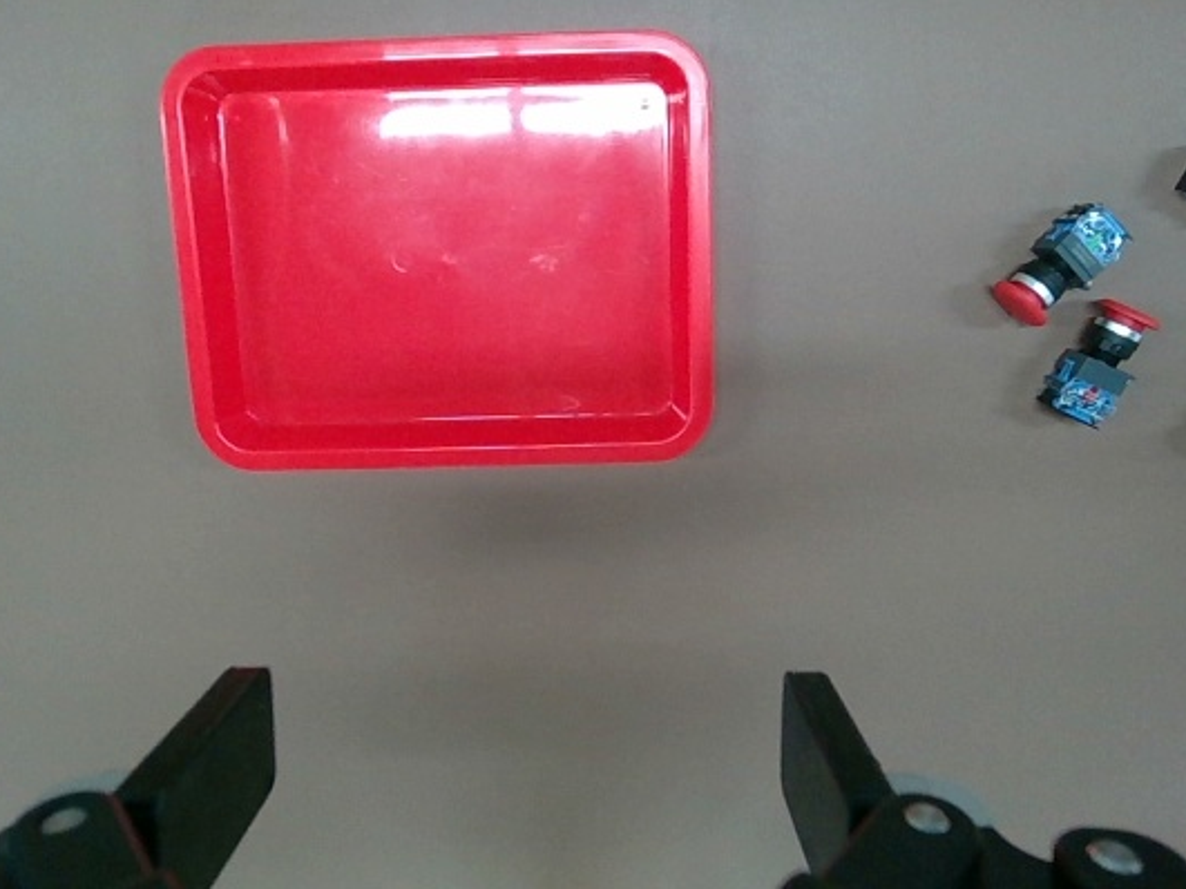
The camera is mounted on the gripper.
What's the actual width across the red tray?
The red tray: about 328 millimetres.

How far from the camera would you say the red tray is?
559 millimetres or so.

